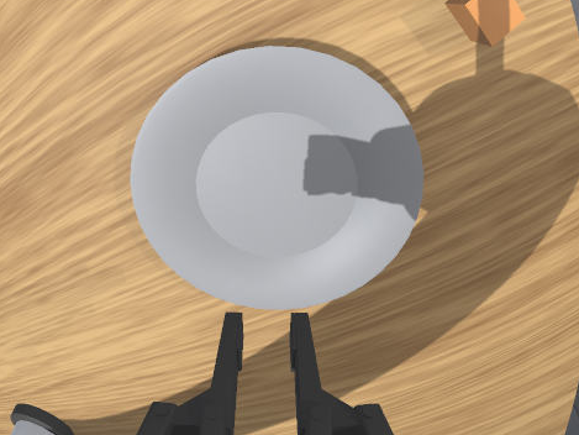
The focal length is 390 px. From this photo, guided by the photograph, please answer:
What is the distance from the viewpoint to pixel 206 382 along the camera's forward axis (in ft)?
1.071

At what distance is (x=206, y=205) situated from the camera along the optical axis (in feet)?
0.744

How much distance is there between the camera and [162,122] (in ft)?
0.622

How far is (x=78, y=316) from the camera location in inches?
11.25

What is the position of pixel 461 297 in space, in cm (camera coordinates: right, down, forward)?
(13.2, 6.2, 27.7)

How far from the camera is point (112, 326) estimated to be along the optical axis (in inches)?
11.42

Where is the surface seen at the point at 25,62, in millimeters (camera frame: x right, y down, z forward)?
(-155, -89, 179)

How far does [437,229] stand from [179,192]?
163 millimetres

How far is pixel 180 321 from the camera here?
0.284 meters

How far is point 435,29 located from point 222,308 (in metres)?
0.228

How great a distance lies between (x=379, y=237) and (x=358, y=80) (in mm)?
96

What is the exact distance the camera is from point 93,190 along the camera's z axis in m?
0.225

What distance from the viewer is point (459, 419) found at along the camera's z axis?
0.383 metres

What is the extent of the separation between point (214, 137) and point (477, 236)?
184 millimetres
